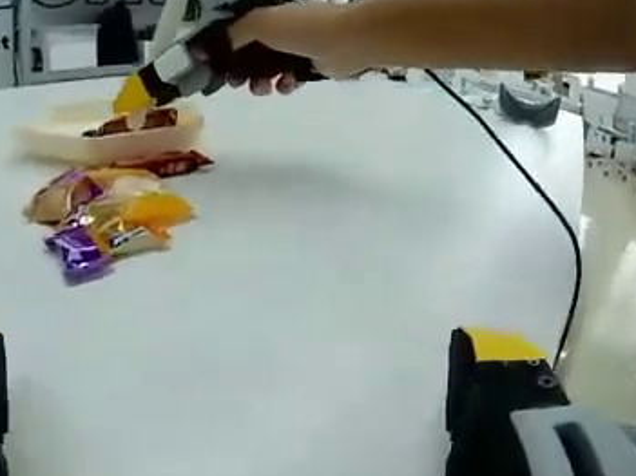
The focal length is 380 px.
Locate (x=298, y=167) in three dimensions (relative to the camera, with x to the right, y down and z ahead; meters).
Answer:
(-0.019, -0.068, 0.369)

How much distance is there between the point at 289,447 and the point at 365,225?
7.09 inches

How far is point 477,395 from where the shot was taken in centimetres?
8.6

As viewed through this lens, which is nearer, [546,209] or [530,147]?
[546,209]

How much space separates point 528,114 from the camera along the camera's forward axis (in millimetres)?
827

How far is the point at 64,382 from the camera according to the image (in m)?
0.115

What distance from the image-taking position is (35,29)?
5.298ft

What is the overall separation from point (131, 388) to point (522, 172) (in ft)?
1.576

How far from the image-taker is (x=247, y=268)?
0.683 ft

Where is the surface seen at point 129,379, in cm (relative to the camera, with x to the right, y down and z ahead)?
(-6.8, 5.7, 12.7)

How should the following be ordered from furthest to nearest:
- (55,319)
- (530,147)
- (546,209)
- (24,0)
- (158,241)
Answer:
(24,0) → (530,147) → (546,209) → (158,241) → (55,319)

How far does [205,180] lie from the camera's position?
312 mm

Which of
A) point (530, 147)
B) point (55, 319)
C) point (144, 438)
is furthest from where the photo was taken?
point (530, 147)

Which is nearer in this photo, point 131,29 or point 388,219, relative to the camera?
point 388,219

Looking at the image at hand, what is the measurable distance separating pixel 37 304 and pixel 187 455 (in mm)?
106

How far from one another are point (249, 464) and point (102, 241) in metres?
0.148

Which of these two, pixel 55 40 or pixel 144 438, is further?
pixel 55 40

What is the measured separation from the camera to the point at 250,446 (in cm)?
11.5

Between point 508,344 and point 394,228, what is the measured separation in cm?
17.3

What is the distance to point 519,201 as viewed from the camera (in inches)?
13.86

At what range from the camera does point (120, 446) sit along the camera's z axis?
0.333 feet

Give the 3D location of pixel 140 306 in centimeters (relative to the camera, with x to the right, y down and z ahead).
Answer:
(-8.1, 3.5, 16.4)

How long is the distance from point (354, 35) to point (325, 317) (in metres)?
0.194
